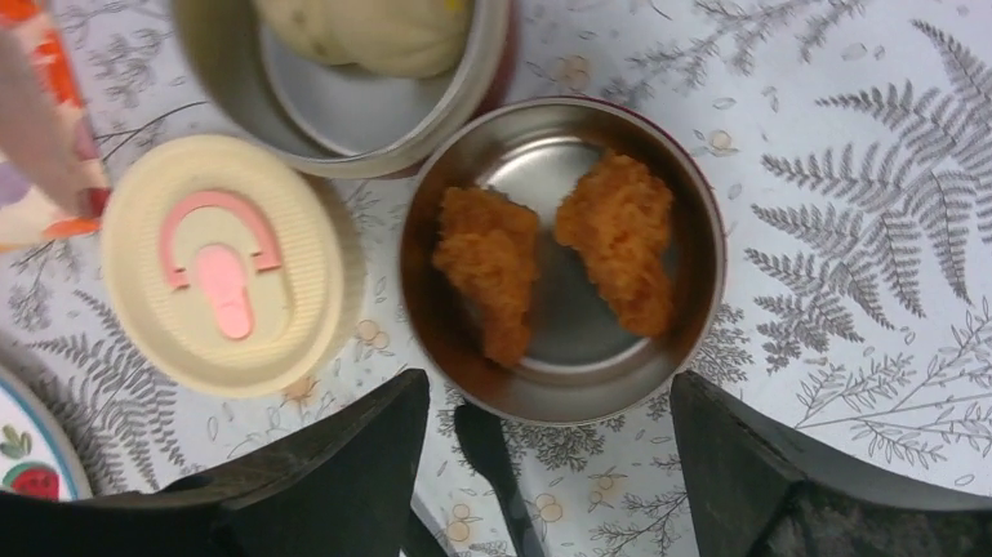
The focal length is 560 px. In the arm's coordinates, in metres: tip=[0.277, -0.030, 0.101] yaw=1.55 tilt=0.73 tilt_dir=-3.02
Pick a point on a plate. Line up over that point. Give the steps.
Plate: pixel (43, 473)
Where the gripper would land: (578, 324)
Gap right in the image ≈ -0.272 m
Gap up in the image ≈ -0.082 m
Image right, in the arm's axes = (cos(yaw), sin(yaw)) = (cos(1.55), sin(1.55)) = (0.021, 1.000)
Image up, in the arm's axes = (-sin(yaw), cos(yaw)) = (-1.000, 0.021)
Move = gap right * image right + gap up * image up = -0.272 * (0.021, 1.000) + (-0.082) * (-1.000, 0.021) = (0.076, -0.274) m
Goal = tip + move = (0.277, -0.030) + (0.076, -0.274) = (0.353, -0.304) m
Length of the move = sqrt(0.076^2 + (-0.274)^2) = 0.284 m
Lined up before moving (within 0.02 m)? 0.284 >= 0.02, so no
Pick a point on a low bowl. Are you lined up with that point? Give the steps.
Low bowl: pixel (590, 370)
Where the gripper would land: (578, 324)
Gap right in the image ≈ 0.005 m
Gap up in the image ≈ -0.019 m
Image right, in the arm's axes = (cos(yaw), sin(yaw)) = (cos(1.55), sin(1.55)) = (0.021, 1.000)
Image up, in the arm's axes = (-sin(yaw), cos(yaw)) = (-1.000, 0.021)
Move = gap right * image right + gap up * image up = 0.005 * (0.021, 1.000) + (-0.019) * (-1.000, 0.021) = (0.019, 0.005) m
Goal = tip + move = (0.277, -0.030) + (0.019, 0.005) = (0.296, -0.025) m
Length of the move = sqrt(0.019^2 + 0.005^2) = 0.01965 m
Lined up (within 0.02 m)? 0.01965 < 0.02, so yes
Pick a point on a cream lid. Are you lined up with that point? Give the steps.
Cream lid: pixel (234, 276)
Where the gripper would land: (578, 324)
Gap right in the image ≈ -0.147 m
Gap up in the image ≈ 0.021 m
Image right, in the arm's axes = (cos(yaw), sin(yaw)) = (cos(1.55), sin(1.55)) = (0.021, 1.000)
Image up, in the arm's axes = (-sin(yaw), cos(yaw)) = (-1.000, 0.021)
Move = gap right * image right + gap up * image up = -0.147 * (0.021, 1.000) + 0.021 * (-1.000, 0.021) = (-0.024, -0.147) m
Goal = tip + move = (0.277, -0.030) + (-0.024, -0.147) = (0.253, -0.177) m
Length of the move = sqrt((-0.024)^2 + (-0.147)^2) = 0.149 m
Lined up (within 0.02 m)? 0.149 >= 0.02, so no
